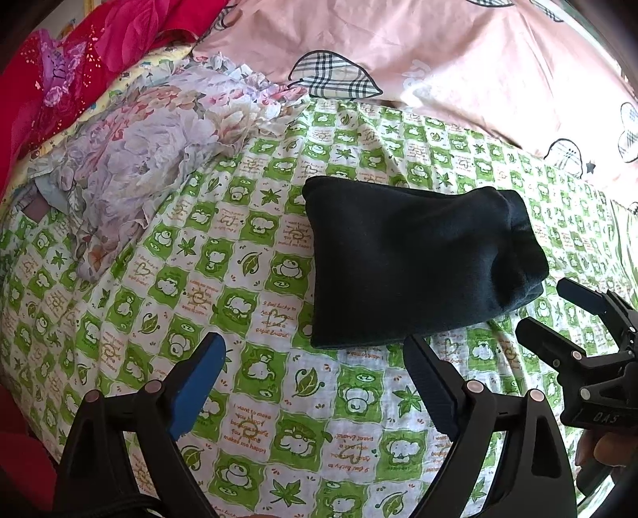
How far is the spot at (204, 444) from where the picture was taken? Give it in inches. Digits only. -> 5.6
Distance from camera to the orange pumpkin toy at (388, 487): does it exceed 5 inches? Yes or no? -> Not in the image.
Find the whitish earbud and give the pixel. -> Not visible.
Where in the image can you see a floral cloth? -> (139, 167)
How far is the green-and-white checked bed sheet at (259, 399) away from the spot at (420, 443)? Give it in inches. Digits only. -> 5.3
